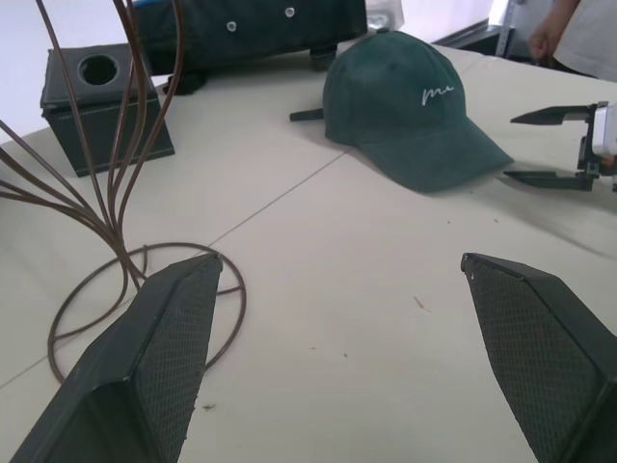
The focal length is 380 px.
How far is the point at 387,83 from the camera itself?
1.376 ft

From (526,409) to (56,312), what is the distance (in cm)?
33.7

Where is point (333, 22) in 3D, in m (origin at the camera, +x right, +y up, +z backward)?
(0.038, 0.319, -0.571)

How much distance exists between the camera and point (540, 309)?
7.1cm

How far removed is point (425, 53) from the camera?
1.421ft

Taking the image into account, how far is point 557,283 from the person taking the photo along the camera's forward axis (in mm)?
75

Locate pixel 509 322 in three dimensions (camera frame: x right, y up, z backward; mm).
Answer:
(43, -19, -81)

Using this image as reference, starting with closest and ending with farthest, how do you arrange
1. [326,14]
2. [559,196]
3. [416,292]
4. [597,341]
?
[597,341]
[416,292]
[559,196]
[326,14]

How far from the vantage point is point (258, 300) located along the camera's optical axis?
1.005ft

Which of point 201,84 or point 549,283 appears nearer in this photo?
point 549,283

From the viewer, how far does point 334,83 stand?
18.09 inches

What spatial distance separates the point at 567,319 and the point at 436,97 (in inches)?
15.92

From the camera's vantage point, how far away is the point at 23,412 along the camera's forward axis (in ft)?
0.812

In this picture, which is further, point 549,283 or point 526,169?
point 526,169

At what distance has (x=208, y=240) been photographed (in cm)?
35.9

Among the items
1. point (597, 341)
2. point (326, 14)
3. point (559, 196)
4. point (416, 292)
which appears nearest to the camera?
point (597, 341)

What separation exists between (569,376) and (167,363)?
0.069 metres

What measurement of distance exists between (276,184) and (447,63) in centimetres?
25.6

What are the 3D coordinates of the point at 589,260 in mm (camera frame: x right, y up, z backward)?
(239, -23, -320)

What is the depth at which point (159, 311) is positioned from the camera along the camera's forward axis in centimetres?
6.8

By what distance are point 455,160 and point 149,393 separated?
1.337 ft

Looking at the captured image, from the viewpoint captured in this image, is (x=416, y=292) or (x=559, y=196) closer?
(x=416, y=292)

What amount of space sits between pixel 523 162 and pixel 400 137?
0.148 meters
